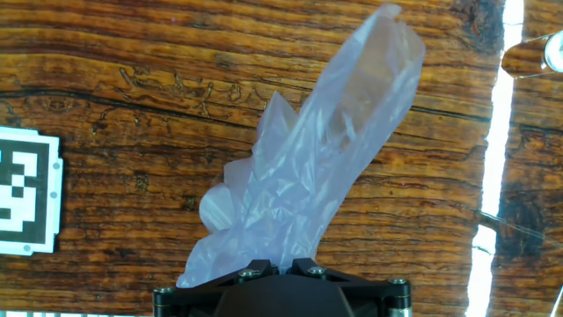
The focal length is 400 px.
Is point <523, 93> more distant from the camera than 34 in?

No

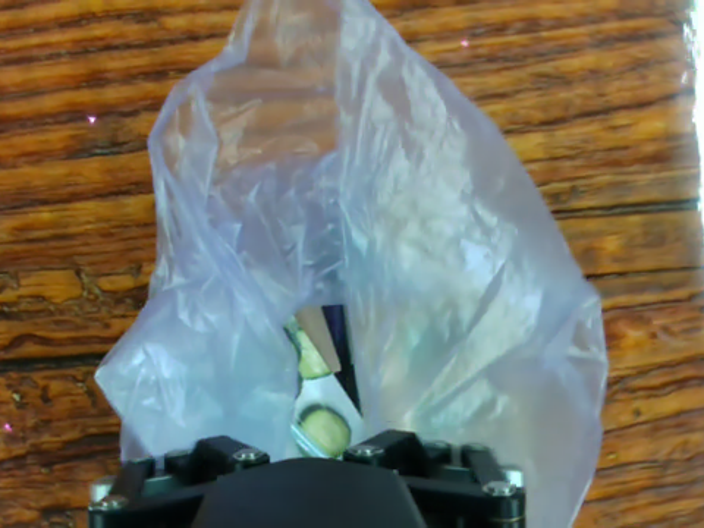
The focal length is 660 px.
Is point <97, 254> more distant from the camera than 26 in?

No

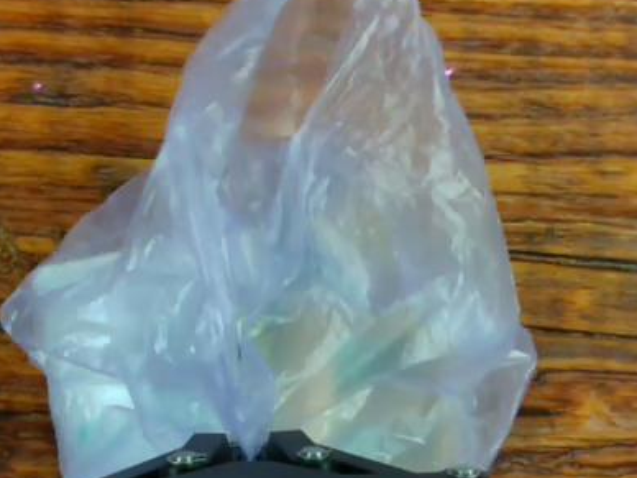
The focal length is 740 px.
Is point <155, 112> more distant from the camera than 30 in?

No

